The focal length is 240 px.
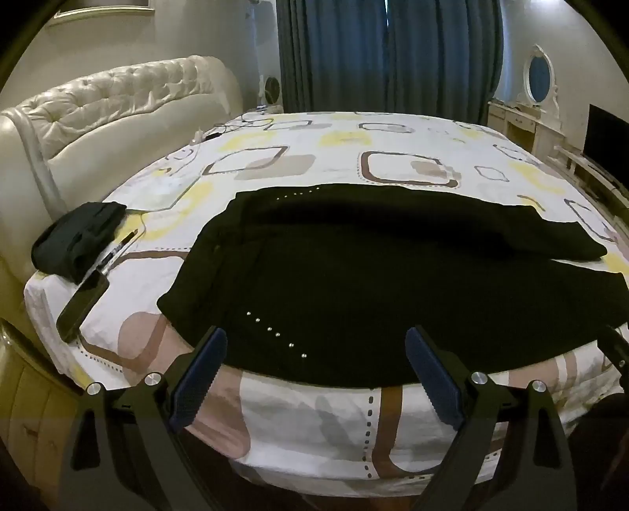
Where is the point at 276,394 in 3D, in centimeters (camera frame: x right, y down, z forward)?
(-3.5, 11.5, 18.6)

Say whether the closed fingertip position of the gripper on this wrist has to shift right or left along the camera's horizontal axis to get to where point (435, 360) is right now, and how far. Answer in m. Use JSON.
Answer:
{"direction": "right", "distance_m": 0.045}

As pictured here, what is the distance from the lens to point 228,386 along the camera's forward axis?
0.632ft

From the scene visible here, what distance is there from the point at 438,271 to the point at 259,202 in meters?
0.310

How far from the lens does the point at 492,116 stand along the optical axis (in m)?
2.007

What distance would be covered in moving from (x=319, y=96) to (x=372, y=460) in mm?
3270

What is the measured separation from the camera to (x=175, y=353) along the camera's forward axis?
213mm

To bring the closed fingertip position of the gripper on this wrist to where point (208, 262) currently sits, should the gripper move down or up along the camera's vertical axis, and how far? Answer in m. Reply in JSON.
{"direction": "up", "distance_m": 0.036}

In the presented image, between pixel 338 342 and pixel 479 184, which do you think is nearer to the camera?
pixel 338 342

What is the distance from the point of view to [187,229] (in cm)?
39.7

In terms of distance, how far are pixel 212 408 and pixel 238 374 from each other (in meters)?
0.050

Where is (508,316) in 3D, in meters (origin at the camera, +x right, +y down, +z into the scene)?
(0.221, 0.061, 0.207)

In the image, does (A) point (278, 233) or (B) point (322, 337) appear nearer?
(B) point (322, 337)

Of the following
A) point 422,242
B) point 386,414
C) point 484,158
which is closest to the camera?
point 386,414

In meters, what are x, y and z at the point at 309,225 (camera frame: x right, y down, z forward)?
(-0.010, -0.054, 0.349)

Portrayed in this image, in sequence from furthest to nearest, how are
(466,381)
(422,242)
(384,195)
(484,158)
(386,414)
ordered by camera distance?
(484,158) → (384,195) → (422,242) → (386,414) → (466,381)

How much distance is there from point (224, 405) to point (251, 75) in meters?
2.961

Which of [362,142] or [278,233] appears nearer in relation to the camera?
[278,233]

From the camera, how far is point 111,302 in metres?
0.264

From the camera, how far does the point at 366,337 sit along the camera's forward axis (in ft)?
0.697

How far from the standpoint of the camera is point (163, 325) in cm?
23.7

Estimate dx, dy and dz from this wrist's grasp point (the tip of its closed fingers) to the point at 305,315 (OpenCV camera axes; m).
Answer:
(-0.011, 0.017, 0.103)

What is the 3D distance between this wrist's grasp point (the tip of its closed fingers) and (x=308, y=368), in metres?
0.084

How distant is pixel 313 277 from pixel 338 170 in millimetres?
358

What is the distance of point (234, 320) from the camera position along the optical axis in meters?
0.234

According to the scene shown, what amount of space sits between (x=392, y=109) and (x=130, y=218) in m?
3.056

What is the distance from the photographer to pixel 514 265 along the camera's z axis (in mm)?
260
